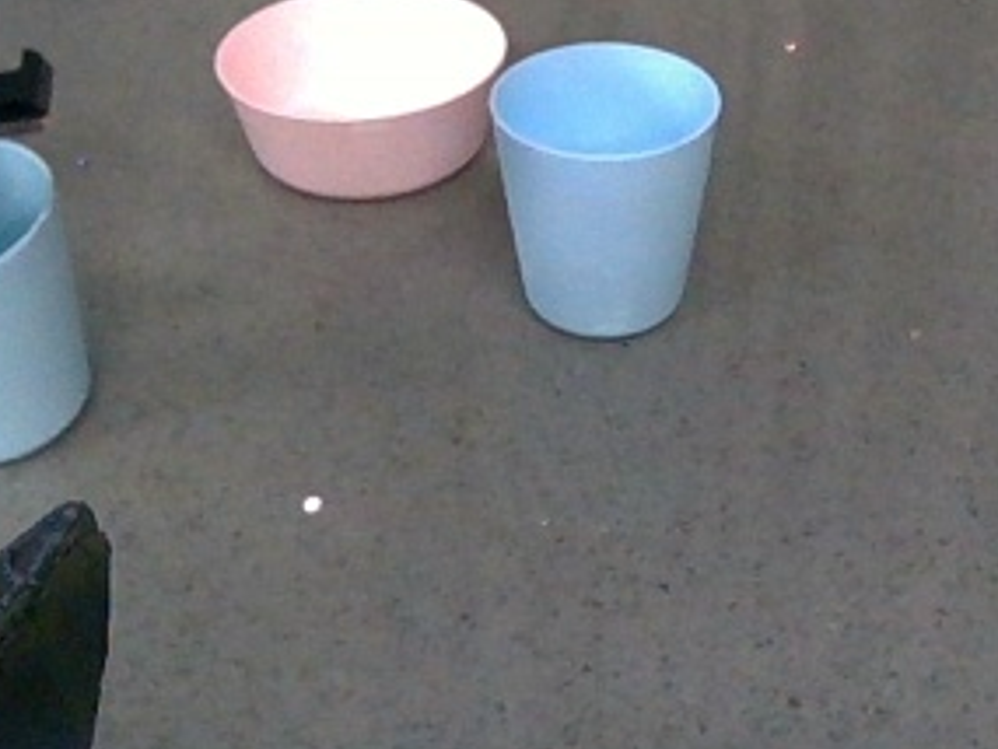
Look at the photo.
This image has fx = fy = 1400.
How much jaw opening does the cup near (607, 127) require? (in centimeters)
approximately 6.5 cm
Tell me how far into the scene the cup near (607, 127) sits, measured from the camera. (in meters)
approximately 0.504 m
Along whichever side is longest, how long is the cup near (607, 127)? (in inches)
approximately 4.1 in
